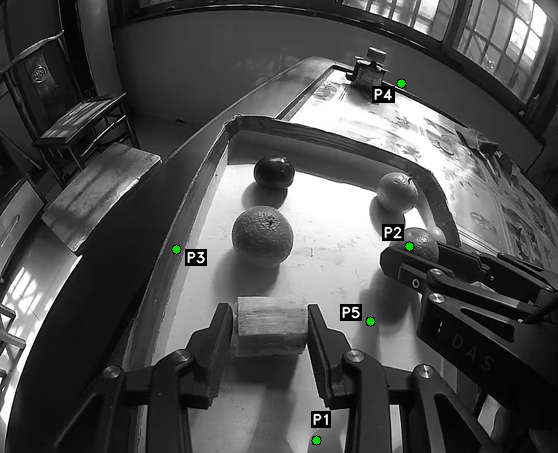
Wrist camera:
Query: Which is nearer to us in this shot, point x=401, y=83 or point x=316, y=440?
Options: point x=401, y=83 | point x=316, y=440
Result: point x=316, y=440
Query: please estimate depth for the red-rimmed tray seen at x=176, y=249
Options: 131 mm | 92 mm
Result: 131 mm
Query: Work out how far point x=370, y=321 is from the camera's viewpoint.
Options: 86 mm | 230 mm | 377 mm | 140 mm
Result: 140 mm
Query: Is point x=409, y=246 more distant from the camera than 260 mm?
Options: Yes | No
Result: No
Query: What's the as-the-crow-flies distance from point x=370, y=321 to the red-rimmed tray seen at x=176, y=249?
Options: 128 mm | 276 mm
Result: 128 mm
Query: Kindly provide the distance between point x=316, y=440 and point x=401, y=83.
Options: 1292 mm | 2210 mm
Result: 1292 mm
